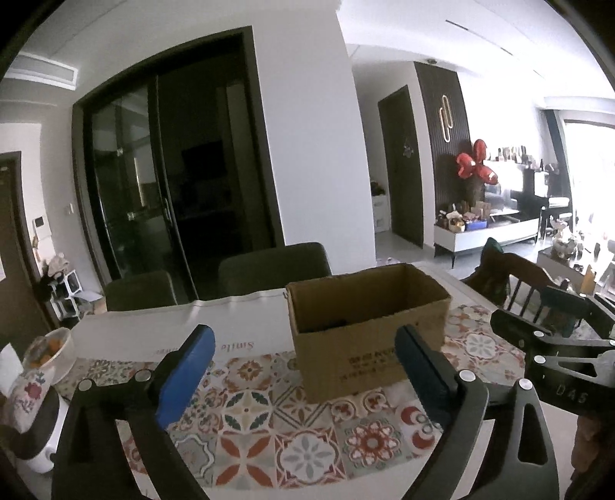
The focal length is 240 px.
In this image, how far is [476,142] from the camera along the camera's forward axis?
201.9cm

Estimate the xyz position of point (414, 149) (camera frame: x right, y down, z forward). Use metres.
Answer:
(1.369, -1.408, 2.494)

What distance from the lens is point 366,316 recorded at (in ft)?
1.473

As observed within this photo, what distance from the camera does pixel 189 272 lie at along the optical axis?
1.605 metres

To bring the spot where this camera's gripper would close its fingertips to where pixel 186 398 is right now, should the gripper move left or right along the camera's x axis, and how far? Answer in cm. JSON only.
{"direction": "left", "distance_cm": 5.1}

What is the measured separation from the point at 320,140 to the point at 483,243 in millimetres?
2118

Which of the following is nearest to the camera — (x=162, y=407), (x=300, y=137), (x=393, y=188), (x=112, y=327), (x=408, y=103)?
(x=162, y=407)

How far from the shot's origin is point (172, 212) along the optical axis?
1.432 meters

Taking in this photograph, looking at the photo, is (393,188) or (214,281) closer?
(214,281)

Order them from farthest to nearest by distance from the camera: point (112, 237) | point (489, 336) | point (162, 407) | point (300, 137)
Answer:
point (112, 237), point (300, 137), point (489, 336), point (162, 407)

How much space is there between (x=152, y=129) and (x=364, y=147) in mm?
1451

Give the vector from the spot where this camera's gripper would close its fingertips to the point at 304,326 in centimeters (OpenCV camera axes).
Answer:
(-0.1, 8.9, 30.9)

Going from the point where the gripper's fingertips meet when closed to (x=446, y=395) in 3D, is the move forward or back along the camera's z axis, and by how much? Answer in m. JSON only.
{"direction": "back", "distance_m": 0.065}

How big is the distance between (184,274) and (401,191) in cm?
293.1

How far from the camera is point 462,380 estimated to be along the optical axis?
0.217 feet

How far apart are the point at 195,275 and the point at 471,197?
2959 mm

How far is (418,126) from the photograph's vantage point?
217.1 cm

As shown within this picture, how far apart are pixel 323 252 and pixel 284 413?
0.546 meters

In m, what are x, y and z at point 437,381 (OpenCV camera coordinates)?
(0.051, 0.046, 0.072)

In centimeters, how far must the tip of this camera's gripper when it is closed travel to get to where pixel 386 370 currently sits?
26.4

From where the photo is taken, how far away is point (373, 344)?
29.4 centimetres

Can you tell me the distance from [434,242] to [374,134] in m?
2.057

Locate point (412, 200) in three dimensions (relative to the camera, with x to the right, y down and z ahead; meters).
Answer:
(1.426, -0.812, 2.828)

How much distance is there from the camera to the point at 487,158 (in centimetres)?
210.0

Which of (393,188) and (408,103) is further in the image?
(393,188)

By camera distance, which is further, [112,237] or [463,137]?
[463,137]

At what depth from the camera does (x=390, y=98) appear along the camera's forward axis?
8.328ft
